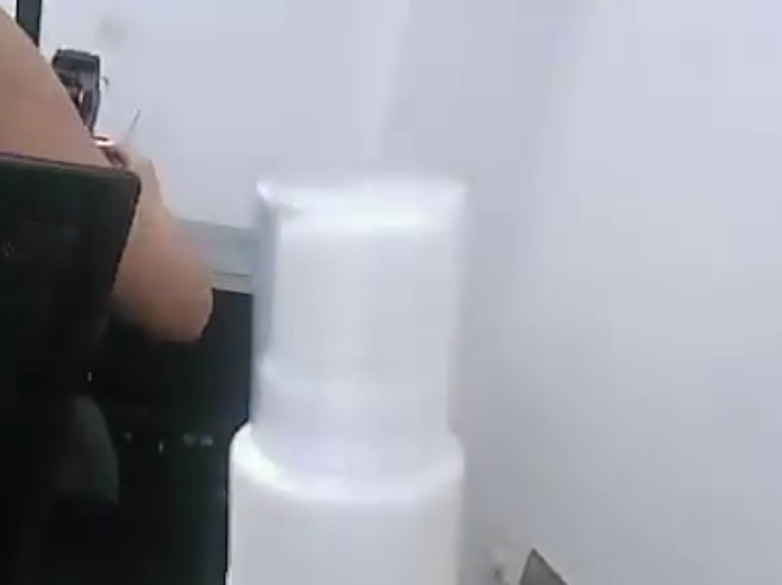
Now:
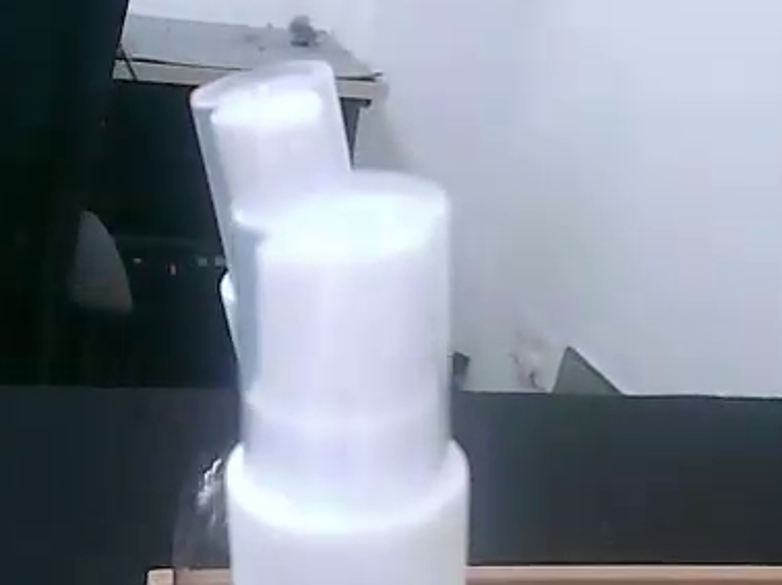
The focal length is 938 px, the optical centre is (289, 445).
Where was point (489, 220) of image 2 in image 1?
[459, 427]
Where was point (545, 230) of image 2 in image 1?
[510, 443]
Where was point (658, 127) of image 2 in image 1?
[614, 365]
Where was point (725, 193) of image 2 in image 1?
[672, 432]
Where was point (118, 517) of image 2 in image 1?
out of view
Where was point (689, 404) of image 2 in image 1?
out of view
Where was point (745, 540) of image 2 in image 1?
out of view
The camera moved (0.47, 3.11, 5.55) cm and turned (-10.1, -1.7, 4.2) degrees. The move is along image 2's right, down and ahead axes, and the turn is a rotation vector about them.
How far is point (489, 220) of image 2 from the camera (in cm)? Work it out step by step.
Same point in image 1: (459, 427)
Lens distortion: small
Without the rotation = (459, 427) rotated by (10.1, 1.7, -4.2) degrees = (484, 245)
Disparity in y = 245 - 220 = 25 px
Pixels from centre = 245 - 445 = -200 px
Depth = (focal length * move down - pixels from centre * move ahead) / disparity = (938 * 3.11 - (-200) * 5.55) / 25 = (2917.18 - (-1110)) / 25 = 4027.18 / 25 = 161.1 cm
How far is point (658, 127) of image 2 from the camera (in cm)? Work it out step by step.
Same point in image 1: (614, 365)
Lens distortion: small
Without the rotation = (614, 365) rotated by (10.1, 1.7, -4.2) degrees = (644, 166)
Disparity in y = 166 - 127 = 39 px
Pixels from centre = 166 - 445 = -279 px
Depth = (focal length * move down - pixels from centre * move ahead) / disparity = (938 * 3.11 - (-279) * 5.55) / 39 = (2917.18 - (-1548.45)) / 39 = 4465.63 / 39 = 114.5 cm
